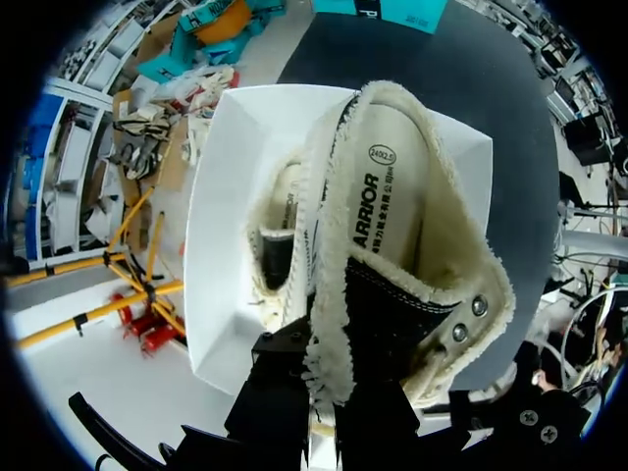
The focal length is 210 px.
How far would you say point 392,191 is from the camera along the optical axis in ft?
0.368

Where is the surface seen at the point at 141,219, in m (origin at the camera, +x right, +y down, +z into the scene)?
(-1.427, -0.174, 1.206)

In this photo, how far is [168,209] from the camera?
1.211m

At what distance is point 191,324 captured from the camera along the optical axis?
0.695 feet

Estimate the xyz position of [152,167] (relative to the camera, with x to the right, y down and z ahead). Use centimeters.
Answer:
(-120.6, -53.2, 106.7)

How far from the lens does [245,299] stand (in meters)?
0.328

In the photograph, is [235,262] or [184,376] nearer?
[235,262]

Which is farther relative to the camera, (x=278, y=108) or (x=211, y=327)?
(x=211, y=327)

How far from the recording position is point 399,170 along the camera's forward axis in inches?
4.36

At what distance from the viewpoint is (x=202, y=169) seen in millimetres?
188

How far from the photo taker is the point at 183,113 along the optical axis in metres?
0.995

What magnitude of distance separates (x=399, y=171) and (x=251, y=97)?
185 millimetres

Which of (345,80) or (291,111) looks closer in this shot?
(291,111)

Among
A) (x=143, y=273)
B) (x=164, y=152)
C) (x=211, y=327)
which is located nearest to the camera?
(x=211, y=327)

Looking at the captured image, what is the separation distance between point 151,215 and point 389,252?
5.806ft

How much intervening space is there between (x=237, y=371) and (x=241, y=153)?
313 mm

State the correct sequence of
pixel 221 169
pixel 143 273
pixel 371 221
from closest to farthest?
pixel 371 221
pixel 221 169
pixel 143 273

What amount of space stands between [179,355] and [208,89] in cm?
179.9

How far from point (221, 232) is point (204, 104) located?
125.5 cm

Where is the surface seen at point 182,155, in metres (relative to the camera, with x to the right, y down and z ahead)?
(-0.959, -0.596, 1.126)

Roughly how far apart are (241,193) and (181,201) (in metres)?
1.258

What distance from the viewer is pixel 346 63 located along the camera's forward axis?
0.286m

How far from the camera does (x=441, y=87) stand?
271 millimetres
